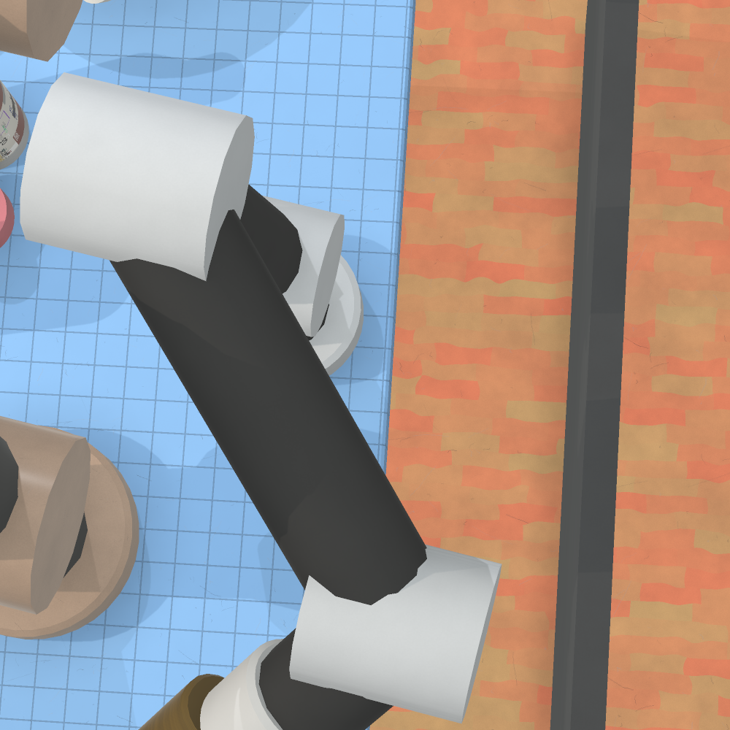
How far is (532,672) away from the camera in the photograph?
93.66 inches

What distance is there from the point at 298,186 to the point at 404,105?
88mm

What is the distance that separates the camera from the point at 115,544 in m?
1.451

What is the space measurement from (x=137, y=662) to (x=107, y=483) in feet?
0.383

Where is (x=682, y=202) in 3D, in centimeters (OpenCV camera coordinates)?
(33.7, -17.2, 245.3)

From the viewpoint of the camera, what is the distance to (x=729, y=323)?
242.8 centimetres

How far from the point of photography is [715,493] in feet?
7.868

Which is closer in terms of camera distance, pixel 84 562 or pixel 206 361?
pixel 206 361

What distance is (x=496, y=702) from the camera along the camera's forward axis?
2.376 m

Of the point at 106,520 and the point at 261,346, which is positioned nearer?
the point at 261,346

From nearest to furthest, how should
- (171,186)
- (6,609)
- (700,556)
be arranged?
1. (171,186)
2. (6,609)
3. (700,556)

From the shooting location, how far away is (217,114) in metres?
0.962

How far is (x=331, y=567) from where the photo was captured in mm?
1012

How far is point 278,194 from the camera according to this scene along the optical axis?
1.519 meters

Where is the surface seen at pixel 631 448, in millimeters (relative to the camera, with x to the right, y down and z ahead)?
(277, 87, 2412)

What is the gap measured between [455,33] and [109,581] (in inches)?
46.97

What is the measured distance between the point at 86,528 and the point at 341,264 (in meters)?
0.231

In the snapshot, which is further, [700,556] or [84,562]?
[700,556]

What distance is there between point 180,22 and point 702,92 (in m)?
1.049

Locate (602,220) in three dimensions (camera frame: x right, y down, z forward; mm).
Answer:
(142, -86, 1380)

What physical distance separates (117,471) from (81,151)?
21.54 inches

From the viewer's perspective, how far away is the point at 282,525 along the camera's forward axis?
1.011 m

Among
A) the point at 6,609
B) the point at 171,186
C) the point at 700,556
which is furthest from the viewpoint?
the point at 700,556
